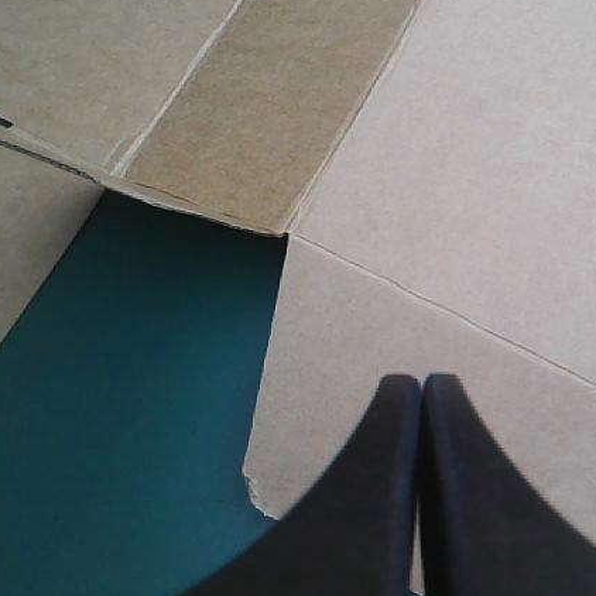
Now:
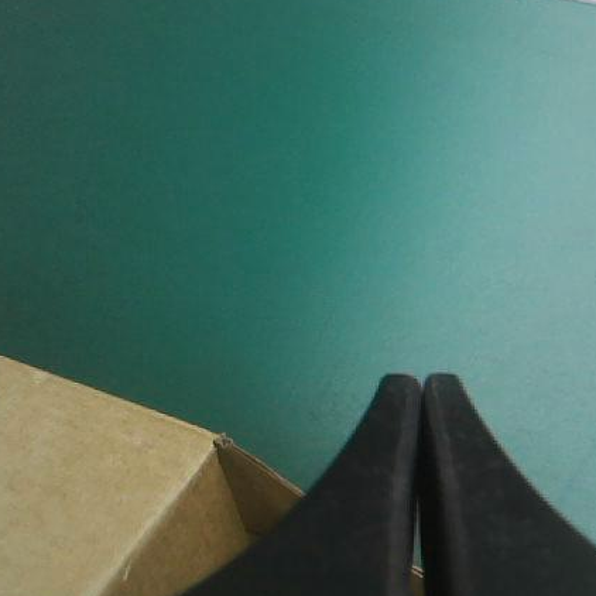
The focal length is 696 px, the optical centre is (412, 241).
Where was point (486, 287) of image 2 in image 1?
out of view
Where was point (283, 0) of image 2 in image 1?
out of view
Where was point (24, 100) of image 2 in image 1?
out of view
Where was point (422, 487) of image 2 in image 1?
on the gripper
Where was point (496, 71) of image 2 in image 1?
out of view
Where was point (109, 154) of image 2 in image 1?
out of view
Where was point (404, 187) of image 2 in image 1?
out of view
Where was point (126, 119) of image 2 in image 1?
out of view
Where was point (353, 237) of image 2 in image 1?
out of view
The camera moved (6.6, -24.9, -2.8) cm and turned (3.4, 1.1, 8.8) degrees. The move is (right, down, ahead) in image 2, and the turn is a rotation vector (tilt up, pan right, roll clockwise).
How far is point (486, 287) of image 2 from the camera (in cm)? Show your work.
Same point in image 1: out of view, so can't triangulate
Estimated depth ≈ 43.9 cm
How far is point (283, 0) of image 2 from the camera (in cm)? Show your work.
Same point in image 1: out of view, so can't triangulate
Estimated depth ≈ 54.9 cm
